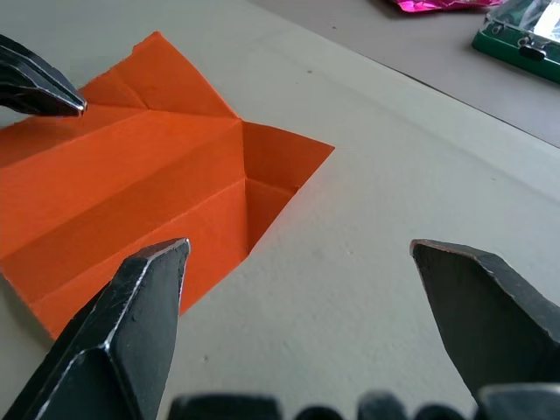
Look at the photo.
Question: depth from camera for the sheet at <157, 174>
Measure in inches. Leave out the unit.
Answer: 7.2

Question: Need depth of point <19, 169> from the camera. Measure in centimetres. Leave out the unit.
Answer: 17.1

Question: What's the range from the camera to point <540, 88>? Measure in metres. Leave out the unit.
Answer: 0.267

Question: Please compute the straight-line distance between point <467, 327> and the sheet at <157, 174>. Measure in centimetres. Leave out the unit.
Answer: 15.9

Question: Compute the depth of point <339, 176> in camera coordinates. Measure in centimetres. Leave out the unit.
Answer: 18.6

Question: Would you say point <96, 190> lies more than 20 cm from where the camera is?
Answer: nope

